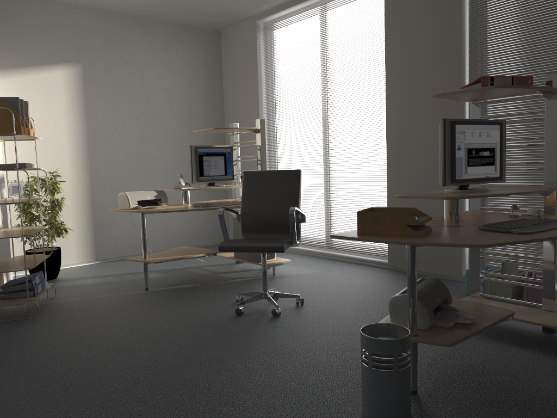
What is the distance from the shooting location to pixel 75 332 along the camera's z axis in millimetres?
3281

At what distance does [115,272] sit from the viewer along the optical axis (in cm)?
519

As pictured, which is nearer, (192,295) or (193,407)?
(193,407)

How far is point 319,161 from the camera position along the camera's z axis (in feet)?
19.0

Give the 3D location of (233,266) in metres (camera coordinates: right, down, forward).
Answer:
(-0.50, 0.63, 5.29)

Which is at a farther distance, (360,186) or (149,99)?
(149,99)

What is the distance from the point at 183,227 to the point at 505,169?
14.8ft

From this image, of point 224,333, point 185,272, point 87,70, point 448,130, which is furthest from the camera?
point 87,70

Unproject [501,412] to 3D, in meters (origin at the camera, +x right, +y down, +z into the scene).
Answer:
(0.95, 0.87, 2.06)

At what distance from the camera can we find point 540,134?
12.4 feet

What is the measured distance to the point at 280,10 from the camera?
580 cm

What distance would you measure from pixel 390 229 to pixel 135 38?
16.0 feet

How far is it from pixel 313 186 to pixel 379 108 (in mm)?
1384

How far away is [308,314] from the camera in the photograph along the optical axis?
11.5ft

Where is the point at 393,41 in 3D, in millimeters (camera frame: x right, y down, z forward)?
(1106, -1613, 4636)

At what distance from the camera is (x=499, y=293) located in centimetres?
370

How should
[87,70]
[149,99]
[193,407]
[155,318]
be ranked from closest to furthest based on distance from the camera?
[193,407] < [155,318] < [87,70] < [149,99]

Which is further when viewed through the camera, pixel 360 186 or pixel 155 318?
pixel 360 186

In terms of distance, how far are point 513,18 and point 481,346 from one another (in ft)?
8.66

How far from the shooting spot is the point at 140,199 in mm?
4416

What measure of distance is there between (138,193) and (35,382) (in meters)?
2.20

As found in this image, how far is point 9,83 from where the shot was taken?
201 inches

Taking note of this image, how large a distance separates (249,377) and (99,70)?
4523mm
